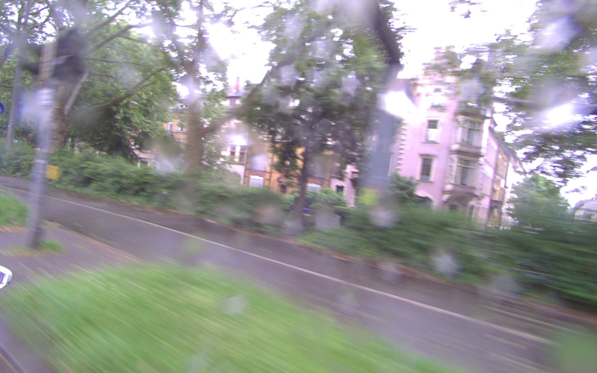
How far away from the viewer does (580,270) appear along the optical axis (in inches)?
180

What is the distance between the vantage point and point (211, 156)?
2677cm

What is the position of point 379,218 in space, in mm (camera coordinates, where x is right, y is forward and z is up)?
(1669, 6440, -474)

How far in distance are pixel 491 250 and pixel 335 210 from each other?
20.2 metres

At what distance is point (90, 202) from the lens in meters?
10.1

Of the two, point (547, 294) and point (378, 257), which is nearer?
point (547, 294)

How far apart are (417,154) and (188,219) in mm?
26262

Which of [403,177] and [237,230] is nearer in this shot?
[237,230]

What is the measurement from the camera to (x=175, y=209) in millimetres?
9844

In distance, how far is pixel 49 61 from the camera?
14.5 feet

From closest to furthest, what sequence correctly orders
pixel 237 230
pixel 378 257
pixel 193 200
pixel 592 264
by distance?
pixel 592 264 < pixel 378 257 < pixel 237 230 < pixel 193 200

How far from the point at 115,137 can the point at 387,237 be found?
32305 millimetres

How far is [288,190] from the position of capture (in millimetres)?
37350

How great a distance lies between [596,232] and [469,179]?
26.4 meters

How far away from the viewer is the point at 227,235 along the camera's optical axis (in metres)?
7.69

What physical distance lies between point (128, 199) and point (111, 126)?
2521cm

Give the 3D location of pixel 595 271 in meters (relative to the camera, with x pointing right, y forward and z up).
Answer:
(4.43, 4.59, -1.10)

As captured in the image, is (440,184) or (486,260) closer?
(486,260)

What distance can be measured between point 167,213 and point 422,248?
24.1 ft

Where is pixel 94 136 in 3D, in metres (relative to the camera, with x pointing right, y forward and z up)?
(-24.61, 36.77, 6.75)

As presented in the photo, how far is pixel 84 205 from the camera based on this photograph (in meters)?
9.49

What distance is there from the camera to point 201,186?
9615 millimetres

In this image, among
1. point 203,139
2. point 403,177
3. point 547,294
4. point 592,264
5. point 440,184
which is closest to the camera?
point 592,264
